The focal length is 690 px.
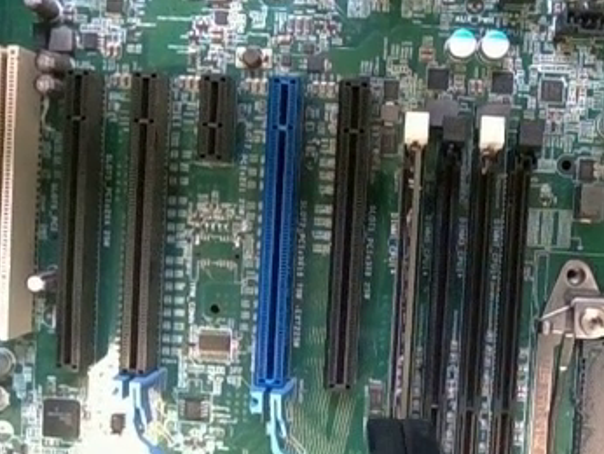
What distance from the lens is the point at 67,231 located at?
0.209 m

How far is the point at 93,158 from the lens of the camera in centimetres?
21.1

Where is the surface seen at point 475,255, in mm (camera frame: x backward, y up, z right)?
(-199, -8, 51)

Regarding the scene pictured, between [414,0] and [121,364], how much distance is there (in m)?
0.139

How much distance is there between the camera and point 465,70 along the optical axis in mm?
200

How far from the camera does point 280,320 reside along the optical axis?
0.201 metres

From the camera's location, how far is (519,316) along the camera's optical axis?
0.651 feet

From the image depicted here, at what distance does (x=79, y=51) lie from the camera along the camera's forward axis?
0.216 meters

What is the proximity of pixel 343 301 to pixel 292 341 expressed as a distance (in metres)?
0.021

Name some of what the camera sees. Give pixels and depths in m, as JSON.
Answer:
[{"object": "ram", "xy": [405, 276], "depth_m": 0.202}]

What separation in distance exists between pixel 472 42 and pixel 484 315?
79 millimetres

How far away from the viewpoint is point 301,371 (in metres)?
0.210

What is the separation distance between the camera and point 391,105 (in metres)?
0.203

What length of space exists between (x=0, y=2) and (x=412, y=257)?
14.9cm

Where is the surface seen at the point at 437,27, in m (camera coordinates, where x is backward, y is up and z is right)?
(-0.201, 0.059, 0.040)
